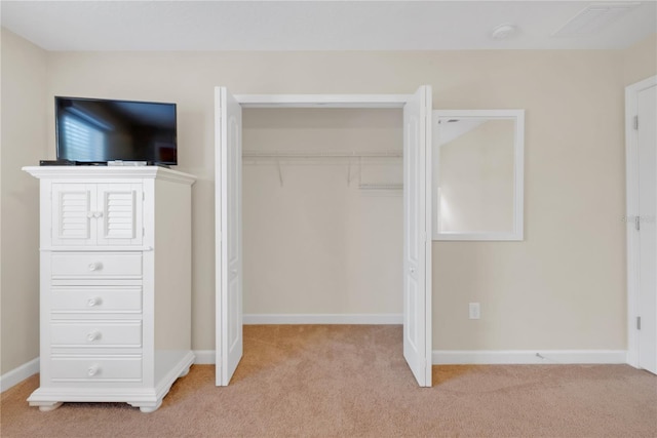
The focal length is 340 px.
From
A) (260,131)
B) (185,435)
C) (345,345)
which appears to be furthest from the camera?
(260,131)

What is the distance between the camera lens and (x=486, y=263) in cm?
264

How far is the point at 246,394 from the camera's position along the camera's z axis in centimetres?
223

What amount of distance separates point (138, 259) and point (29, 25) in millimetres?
1761

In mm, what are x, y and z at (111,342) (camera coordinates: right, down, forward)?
(-1310, 743, 2061)

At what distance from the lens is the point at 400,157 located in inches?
145

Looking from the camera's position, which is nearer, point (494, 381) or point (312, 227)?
point (494, 381)

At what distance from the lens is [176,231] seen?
2344 millimetres

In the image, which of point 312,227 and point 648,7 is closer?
point 648,7

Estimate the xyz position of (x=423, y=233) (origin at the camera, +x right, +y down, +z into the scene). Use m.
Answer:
(0.63, 0.10, 2.28)

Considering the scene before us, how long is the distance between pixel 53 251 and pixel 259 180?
1.99 meters

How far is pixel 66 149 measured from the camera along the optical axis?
2312mm

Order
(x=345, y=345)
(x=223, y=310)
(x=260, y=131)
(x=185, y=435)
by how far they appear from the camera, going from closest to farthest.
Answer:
(x=185, y=435)
(x=223, y=310)
(x=345, y=345)
(x=260, y=131)

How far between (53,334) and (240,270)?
119 centimetres

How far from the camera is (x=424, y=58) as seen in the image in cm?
265

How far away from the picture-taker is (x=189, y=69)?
264 cm

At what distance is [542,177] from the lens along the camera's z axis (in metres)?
2.64

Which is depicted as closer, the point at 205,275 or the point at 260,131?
the point at 205,275

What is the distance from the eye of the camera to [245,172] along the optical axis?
146 inches

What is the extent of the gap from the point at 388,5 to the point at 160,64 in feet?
5.74

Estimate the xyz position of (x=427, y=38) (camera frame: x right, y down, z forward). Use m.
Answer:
(0.71, -1.30, 2.46)

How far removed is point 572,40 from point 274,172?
2.77 metres

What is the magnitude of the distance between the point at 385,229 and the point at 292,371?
1811 millimetres
